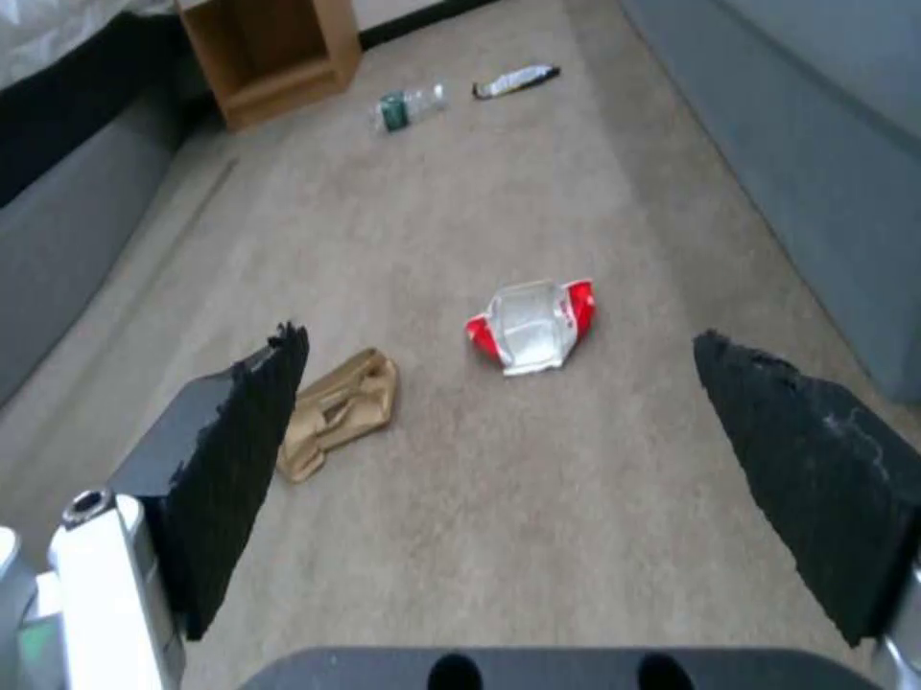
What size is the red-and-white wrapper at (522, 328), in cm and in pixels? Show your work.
Real span ≈ 14.6 cm
Edge pixels: (469, 338), (591, 317)
Span in pixels = √((591 − 469)² + (338 − 317)²) = 124 px
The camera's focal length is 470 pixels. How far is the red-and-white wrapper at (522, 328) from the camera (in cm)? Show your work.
Distance from the camera = focal length × real span ÷ span in pixels = 470 × 14.6 ÷ 124 = 55.3 cm
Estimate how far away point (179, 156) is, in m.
1.48
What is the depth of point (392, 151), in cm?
105.0
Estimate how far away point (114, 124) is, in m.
1.19
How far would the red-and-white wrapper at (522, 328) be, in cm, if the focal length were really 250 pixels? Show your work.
Distance from the camera = focal length × real span ÷ span in pixels = 250 × 14.6 ÷ 124 = 29.4 cm
